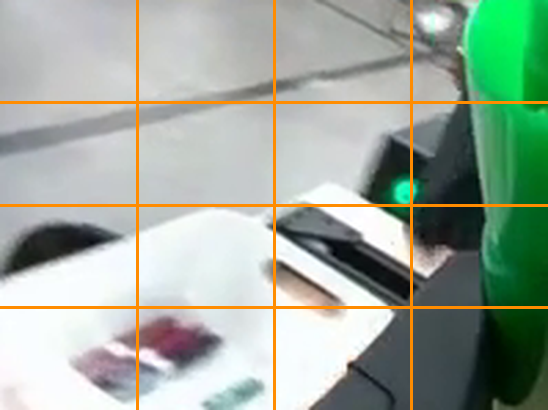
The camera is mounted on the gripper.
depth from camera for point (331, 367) about 0.54 m
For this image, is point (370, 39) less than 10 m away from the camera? yep
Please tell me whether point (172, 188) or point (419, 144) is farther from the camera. point (172, 188)
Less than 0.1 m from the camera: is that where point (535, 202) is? yep
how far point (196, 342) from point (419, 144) about 1.61 m
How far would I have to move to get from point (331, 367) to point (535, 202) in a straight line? about 0.48 m
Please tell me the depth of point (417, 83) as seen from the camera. about 4.12 m
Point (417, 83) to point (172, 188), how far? about 1.87 m
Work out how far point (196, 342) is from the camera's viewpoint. about 0.57 m
